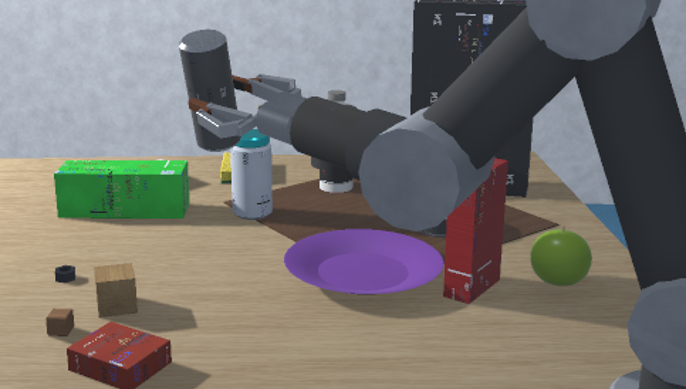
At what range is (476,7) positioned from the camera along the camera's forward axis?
1.414 m

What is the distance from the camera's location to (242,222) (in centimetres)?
138.0

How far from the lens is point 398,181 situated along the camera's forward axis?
31.66 inches

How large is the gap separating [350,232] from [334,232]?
0.023 metres

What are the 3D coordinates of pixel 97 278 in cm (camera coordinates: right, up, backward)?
(-29.9, -10.3, -106.9)

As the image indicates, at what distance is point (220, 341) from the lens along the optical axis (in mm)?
1028

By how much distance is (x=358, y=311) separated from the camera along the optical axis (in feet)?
3.627

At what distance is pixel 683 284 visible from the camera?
0.787m

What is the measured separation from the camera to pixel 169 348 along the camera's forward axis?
0.973 meters

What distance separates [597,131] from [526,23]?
0.115 metres

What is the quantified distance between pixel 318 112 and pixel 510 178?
67.7 centimetres

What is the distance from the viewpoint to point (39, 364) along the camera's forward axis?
0.971 meters

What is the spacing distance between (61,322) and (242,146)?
1.399 feet

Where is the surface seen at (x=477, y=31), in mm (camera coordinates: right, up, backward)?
(213, 258, -1425)

